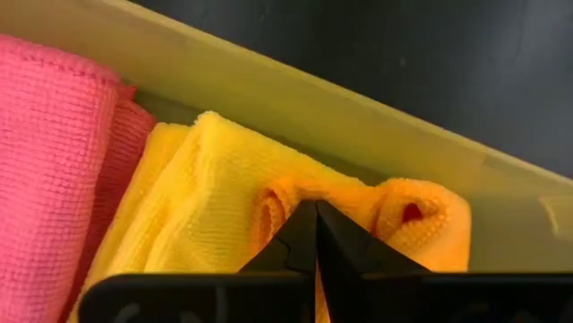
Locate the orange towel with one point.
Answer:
[421, 224]

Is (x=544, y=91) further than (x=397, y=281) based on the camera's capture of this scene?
Yes

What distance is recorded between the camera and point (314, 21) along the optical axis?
0.462 ft

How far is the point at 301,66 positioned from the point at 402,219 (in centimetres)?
8.3

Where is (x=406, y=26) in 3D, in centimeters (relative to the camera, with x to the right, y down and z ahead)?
(6.2, -7.2, 15.2)

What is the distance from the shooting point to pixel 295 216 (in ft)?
0.290

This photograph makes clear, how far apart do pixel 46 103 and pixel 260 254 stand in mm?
98

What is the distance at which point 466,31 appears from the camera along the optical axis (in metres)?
0.160

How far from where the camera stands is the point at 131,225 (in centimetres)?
10.5

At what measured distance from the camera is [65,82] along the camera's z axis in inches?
4.07

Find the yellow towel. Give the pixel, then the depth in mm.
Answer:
(192, 211), 100 mm

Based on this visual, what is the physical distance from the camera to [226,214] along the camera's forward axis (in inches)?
4.15

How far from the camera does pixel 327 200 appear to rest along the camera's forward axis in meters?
0.113

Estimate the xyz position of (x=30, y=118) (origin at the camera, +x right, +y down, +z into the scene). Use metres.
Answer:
(-0.092, -0.016, 0.102)

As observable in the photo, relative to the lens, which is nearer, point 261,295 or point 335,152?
point 261,295

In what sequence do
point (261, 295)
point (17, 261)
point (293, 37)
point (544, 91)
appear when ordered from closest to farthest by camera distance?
point (261, 295)
point (17, 261)
point (293, 37)
point (544, 91)

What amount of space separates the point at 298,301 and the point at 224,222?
0.243ft

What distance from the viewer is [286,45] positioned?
0.138 meters

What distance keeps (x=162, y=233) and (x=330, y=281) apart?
6.0 centimetres
